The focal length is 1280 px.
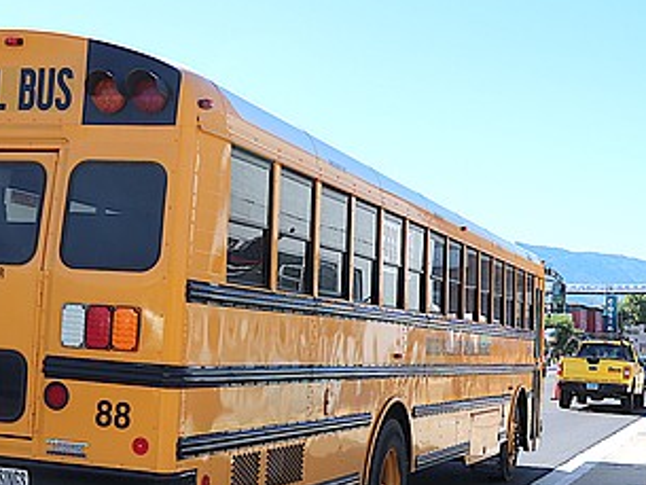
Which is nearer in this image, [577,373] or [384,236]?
[384,236]

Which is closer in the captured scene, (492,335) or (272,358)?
(272,358)

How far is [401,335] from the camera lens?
380 inches

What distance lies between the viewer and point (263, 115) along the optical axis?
7361mm

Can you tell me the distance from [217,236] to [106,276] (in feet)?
1.92

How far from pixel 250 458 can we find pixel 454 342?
4588 mm

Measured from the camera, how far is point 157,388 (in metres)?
6.27

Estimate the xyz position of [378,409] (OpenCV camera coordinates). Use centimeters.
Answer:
(39, 120, 914)

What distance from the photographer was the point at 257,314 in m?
7.06

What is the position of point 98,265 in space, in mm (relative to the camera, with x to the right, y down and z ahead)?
(-1104, 117, 6502)

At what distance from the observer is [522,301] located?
14708 millimetres

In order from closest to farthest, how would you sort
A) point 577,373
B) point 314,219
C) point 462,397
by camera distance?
point 314,219
point 462,397
point 577,373

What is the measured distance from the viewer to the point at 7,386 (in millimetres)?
6616

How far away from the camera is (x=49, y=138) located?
268 inches

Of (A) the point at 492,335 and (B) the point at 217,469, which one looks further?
(A) the point at 492,335

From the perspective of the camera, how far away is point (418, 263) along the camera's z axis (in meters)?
10.2

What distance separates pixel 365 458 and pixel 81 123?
11.1 feet

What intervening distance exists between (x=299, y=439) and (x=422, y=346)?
277 centimetres

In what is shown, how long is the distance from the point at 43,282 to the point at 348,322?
246 cm

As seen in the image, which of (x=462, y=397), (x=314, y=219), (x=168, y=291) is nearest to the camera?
(x=168, y=291)

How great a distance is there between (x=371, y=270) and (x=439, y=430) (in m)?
2.44

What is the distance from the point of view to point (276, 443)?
7.32 meters

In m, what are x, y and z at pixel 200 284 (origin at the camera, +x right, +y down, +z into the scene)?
(-0.61, 0.21, 6.47)
